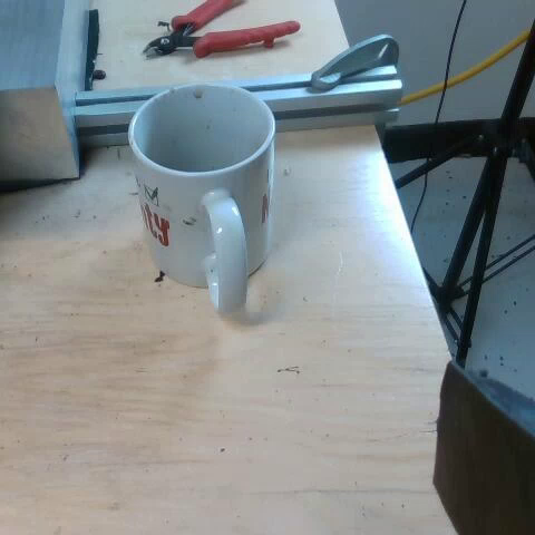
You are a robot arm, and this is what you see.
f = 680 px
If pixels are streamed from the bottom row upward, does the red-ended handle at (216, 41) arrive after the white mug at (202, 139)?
Yes

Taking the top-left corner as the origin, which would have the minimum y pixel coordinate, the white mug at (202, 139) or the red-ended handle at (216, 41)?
The red-ended handle

